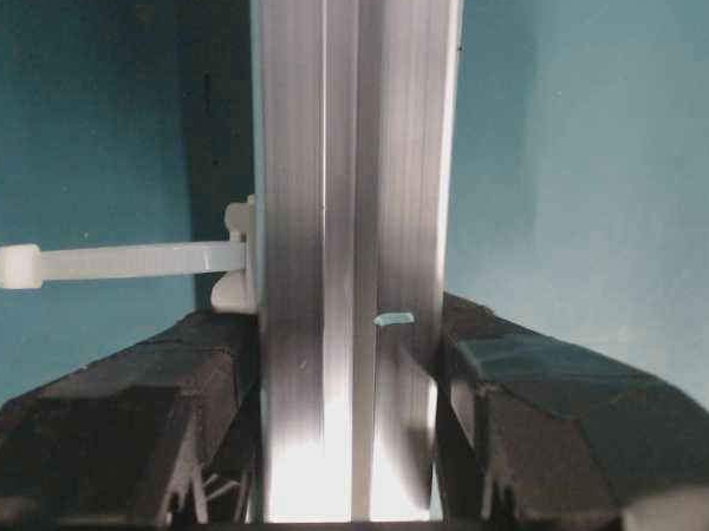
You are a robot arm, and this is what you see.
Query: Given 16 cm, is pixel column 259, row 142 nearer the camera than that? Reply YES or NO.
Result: YES
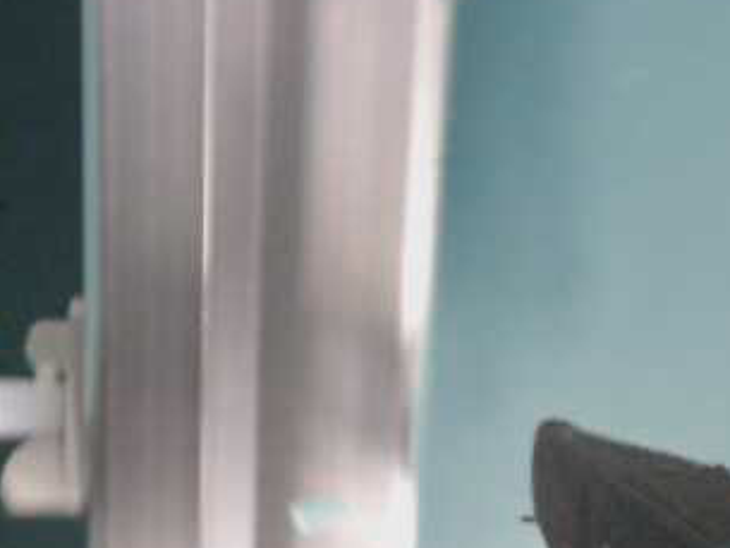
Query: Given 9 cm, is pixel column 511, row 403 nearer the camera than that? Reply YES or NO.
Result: NO
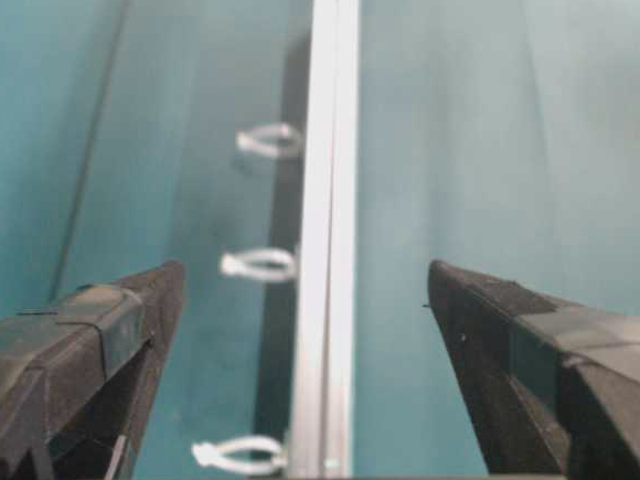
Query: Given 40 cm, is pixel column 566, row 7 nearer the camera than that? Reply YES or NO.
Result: NO
